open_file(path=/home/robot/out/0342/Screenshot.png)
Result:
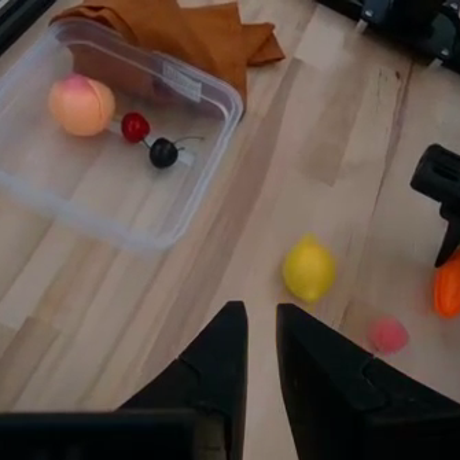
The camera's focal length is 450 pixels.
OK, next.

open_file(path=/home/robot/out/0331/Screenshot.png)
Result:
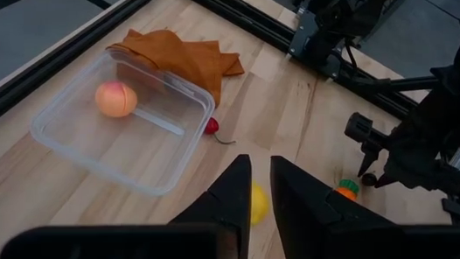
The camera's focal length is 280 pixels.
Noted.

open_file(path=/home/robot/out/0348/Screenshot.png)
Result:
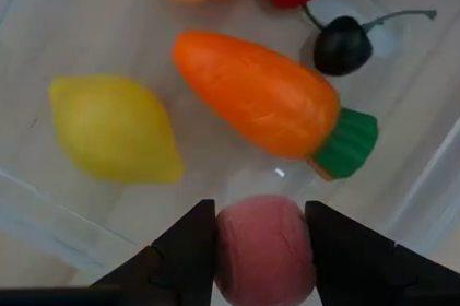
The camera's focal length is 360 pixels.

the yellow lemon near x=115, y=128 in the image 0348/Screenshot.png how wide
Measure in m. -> It's about 0.043 metres across.
